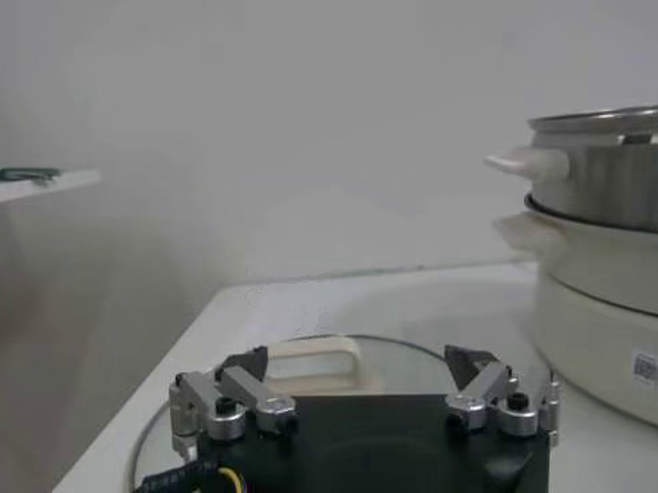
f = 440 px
please estimate depth for pixel (442, 82)
Answer in cm. A rough figure will do. Leave out the unit. 63
Which of pixel (501, 277) and pixel (566, 196) is at the greater distance from the camera? pixel (501, 277)
Depth of pixel (613, 56) from the viewer (cm)? A rough figure will do. Leave out the unit. 61
Determine whether pixel (299, 365) is located at a distance greater than 80 cm from the camera. (yes/no) no
Estimate the camera's range to pixel (110, 46). Answer in cm. A rough figure will do. Leave out the unit. 64
